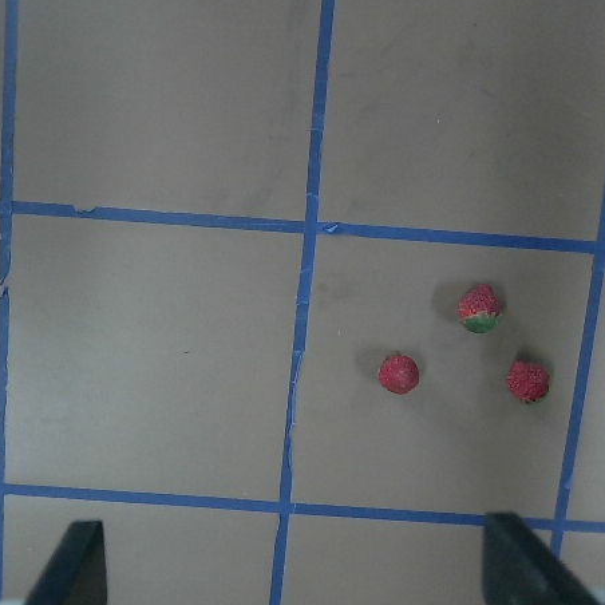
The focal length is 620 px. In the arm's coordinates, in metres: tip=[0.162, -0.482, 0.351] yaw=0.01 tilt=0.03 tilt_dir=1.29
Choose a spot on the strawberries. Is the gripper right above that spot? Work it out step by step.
Strawberries: pixel (478, 307)
Spot straight below the gripper: (258, 347)
Gap right in the picture ≈ 0.170 m
Gap up in the picture ≈ 0.031 m
Picture right, in the arm's axes = (cos(yaw), sin(yaw)) = (cos(0.01), sin(0.01)) = (1.000, 0.010)
Picture up, in the arm's axes = (-sin(yaw), cos(yaw)) = (-0.010, 1.000)
Move = gap right × picture right + gap up × picture up = 0.170 × (1.000, 0.010) + 0.031 × (-0.010, 1.000) = (0.170, 0.033) m
Target = tip + move = (0.162, -0.482) + (0.170, 0.033) = (0.332, -0.449) m
Distance to move = √(0.170² + 0.033²) = 0.173 m
Lined up (within 0.02 m)? 0.173 ≥ 0.02, so no
